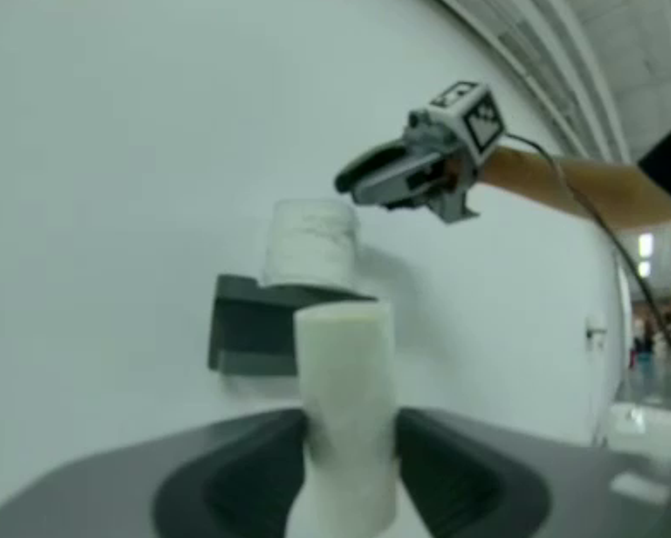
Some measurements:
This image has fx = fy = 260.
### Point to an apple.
Not found

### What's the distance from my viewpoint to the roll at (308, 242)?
~24.7 centimeters

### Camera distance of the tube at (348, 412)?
~8.5 centimeters

